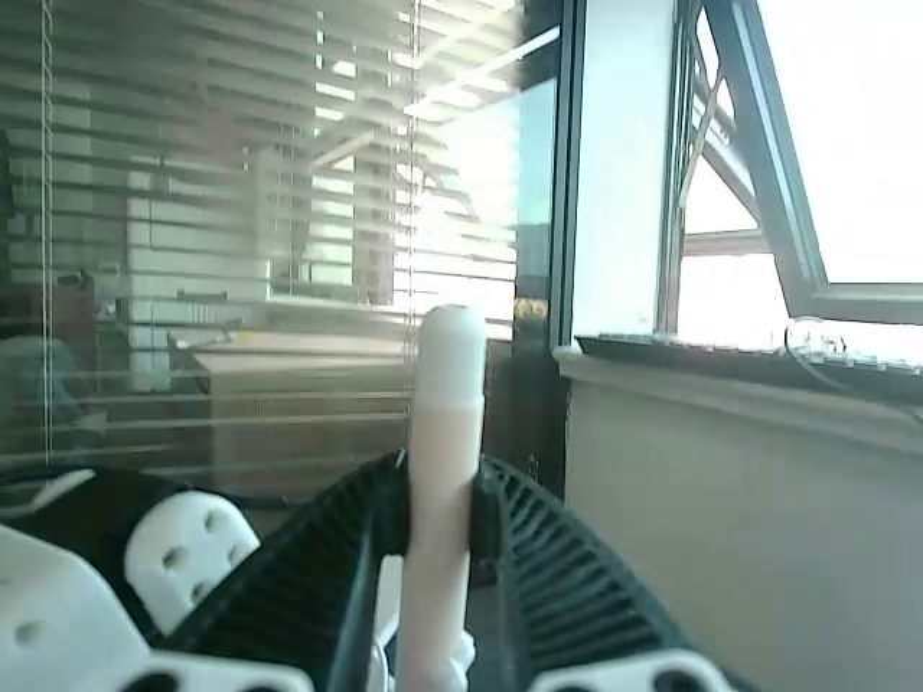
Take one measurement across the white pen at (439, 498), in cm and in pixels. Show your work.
Actual size ≈ 1.1 cm
Edge pixels: (410, 497), (471, 501)
Apparent size = √((471 − 410)² + (501 − 497)²) = 61 px
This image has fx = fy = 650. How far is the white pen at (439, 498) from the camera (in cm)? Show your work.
Distance = focal length × actual size / apparent size = 650 × 1.1 / 61 = 11.7 cm
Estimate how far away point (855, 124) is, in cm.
78.7
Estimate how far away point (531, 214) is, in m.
0.76
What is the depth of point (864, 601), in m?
0.47
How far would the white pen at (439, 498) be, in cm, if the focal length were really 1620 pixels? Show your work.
Distance = focal length × actual size / apparent size = 1620 × 1.1 / 61 = 29.2 cm
